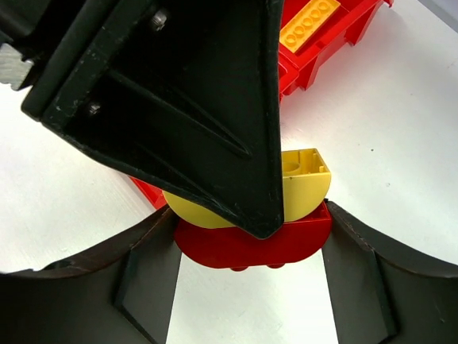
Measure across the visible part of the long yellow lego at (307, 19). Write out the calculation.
Physical size ~ 3.2 cm
Edge pixels: (299, 11), (317, 29)
Size in the image = sqrt((317 - 299)**2 + (29 - 11)**2) = 25 px
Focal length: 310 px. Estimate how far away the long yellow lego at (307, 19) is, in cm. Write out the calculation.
Distance = focal length * physical size / size in the image = 310 * 3.2 / 25 = 39.7 cm
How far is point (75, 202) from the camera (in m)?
0.32
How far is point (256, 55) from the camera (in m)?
0.08
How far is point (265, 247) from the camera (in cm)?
12.2
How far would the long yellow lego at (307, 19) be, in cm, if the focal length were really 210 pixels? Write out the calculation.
Distance = focal length * physical size / size in the image = 210 * 3.2 / 25 = 26.9 cm
